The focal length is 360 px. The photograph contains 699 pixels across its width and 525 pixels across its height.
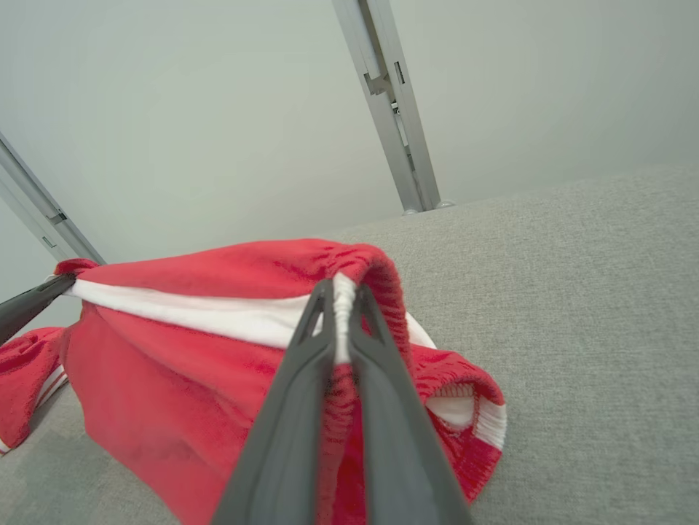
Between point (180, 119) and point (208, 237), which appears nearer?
point (180, 119)

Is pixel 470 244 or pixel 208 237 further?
pixel 208 237

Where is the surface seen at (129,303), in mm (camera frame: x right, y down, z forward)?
(-124, 23, 195)

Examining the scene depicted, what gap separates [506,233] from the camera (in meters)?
0.312

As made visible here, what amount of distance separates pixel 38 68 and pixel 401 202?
0.866m

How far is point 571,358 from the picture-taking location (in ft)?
0.643

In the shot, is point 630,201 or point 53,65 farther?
point 53,65

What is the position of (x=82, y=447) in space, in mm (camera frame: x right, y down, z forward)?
(-225, 157, 286)

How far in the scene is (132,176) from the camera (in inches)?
33.77

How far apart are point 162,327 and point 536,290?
0.748ft

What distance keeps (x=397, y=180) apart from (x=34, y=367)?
616 mm

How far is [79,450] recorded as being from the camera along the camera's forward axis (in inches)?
11.22

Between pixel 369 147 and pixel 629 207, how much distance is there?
463 mm

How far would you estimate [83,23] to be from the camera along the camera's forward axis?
668mm

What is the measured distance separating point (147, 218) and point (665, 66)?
1.071 m

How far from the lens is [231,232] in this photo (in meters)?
0.879

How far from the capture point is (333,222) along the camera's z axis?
78.6 cm

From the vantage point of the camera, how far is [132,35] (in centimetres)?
66.1

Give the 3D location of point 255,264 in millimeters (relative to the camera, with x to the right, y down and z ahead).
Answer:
(-39, 1, 147)

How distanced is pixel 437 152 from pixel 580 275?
0.462 meters

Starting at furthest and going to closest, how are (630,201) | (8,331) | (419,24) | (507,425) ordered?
(419,24)
(630,201)
(8,331)
(507,425)

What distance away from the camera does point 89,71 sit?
72.3 centimetres

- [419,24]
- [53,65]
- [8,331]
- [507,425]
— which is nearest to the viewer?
[507,425]
